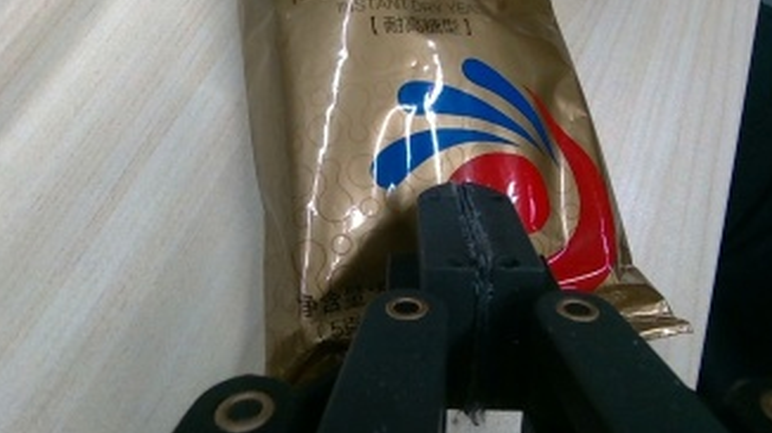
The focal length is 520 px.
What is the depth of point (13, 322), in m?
0.11
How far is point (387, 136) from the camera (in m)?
0.10
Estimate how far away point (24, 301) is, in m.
0.11
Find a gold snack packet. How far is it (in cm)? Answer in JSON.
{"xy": [415, 93], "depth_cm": 10.0}
